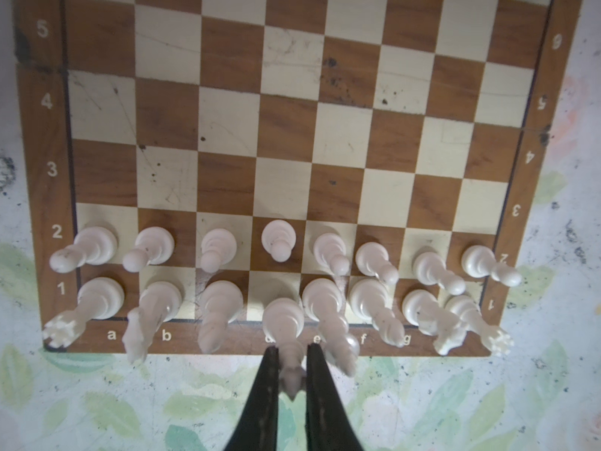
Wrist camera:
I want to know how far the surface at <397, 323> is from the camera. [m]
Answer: Roughly 0.106 m.
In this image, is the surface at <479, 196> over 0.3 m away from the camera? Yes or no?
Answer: No.
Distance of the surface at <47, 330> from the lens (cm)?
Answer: Roughly 9.1 cm.
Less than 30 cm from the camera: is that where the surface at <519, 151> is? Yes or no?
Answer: Yes.
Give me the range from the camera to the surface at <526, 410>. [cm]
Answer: Roughly 18.9 cm.
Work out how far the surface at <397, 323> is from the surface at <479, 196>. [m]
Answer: Roughly 0.077 m.
